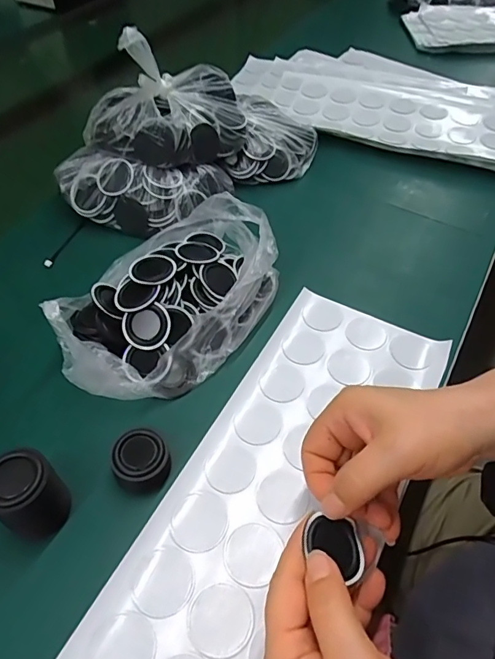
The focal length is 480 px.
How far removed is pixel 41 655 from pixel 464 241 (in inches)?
19.27

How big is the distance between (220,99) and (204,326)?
278 millimetres

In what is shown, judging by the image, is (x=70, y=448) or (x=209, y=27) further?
(x=209, y=27)

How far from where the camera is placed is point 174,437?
353 millimetres

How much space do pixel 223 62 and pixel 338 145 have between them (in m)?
0.88

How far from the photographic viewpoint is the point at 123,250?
1.586ft

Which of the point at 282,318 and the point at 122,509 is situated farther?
the point at 282,318

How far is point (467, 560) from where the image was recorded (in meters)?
0.41

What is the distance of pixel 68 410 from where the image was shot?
36.5 cm

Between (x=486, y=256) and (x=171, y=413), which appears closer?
(x=171, y=413)

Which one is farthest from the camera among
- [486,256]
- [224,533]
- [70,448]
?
[486,256]

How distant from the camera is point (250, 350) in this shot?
1.319 ft

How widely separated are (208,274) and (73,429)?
165 mm

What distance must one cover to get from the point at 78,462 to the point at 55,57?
91.4cm

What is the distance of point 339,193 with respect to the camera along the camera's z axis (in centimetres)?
54.2

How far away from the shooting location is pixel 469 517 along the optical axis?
17.34 inches

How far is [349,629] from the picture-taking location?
20.8cm

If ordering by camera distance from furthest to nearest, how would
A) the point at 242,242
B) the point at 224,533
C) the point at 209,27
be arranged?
1. the point at 209,27
2. the point at 242,242
3. the point at 224,533

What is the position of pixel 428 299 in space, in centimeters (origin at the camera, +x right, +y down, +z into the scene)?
(16.5, -2.8, 43.5)

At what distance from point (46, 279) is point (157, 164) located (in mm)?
158

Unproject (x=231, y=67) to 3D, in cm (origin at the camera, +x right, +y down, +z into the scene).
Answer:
(-4.3, -71.3, 129.6)

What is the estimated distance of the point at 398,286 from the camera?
1.475 feet

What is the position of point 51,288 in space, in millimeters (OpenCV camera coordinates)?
(-182, -38, 442)
